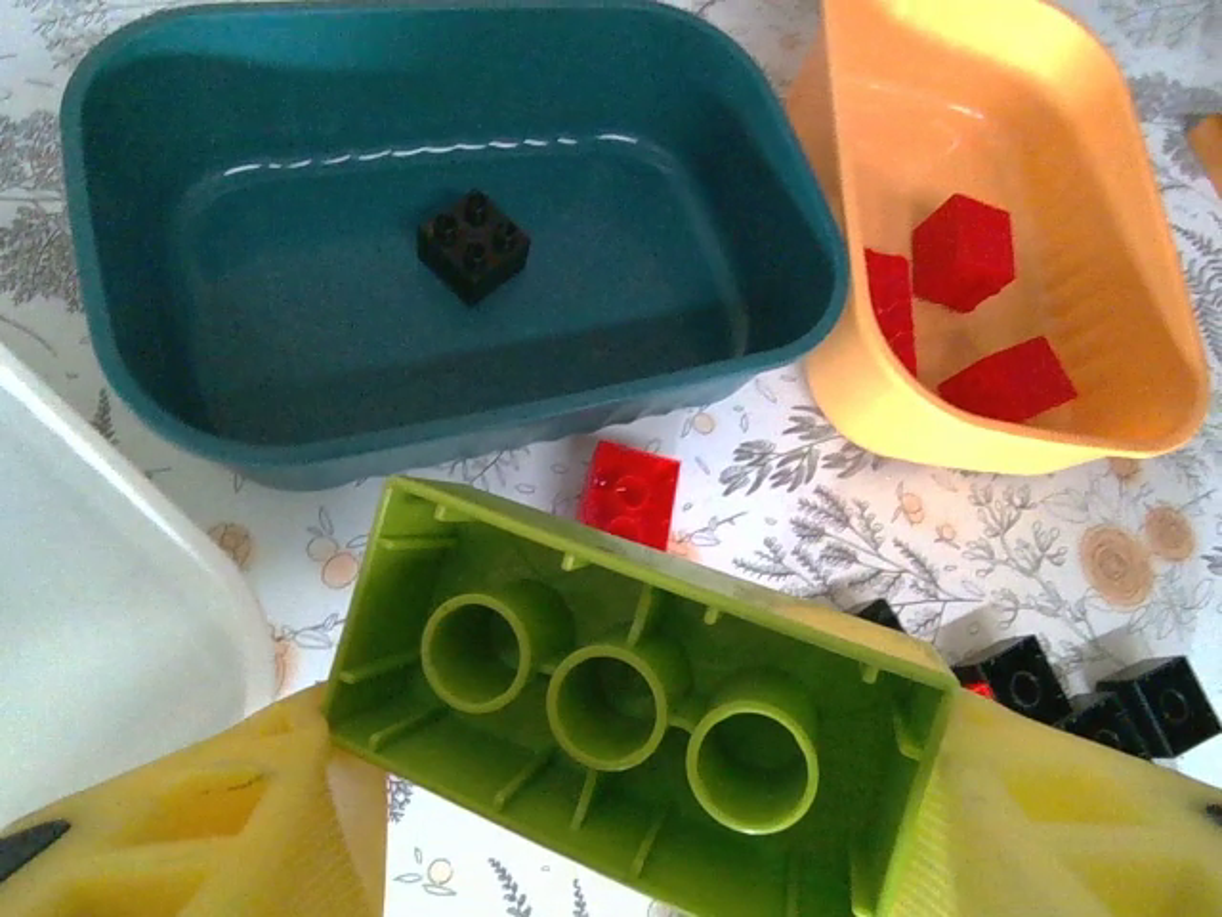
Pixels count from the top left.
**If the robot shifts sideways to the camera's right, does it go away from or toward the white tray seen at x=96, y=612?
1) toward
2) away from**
2) away from

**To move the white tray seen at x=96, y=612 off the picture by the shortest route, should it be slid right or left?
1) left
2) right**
1) left

